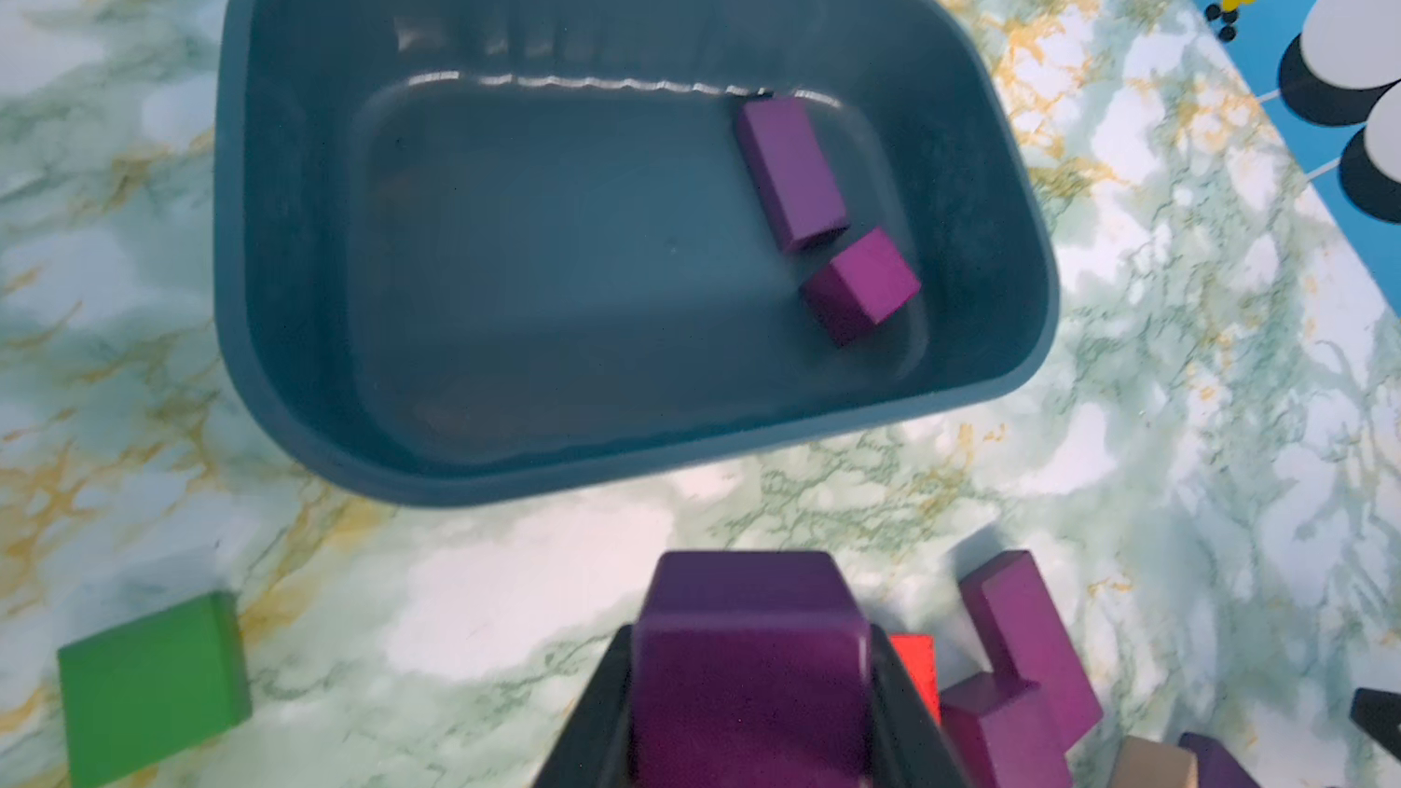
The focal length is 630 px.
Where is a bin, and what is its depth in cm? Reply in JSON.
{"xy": [278, 165], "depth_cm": 15.8}
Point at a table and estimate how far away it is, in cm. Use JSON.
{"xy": [7, 263], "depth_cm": 17.1}
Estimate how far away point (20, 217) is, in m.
0.175
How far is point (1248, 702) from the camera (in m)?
0.275
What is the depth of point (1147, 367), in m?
0.323
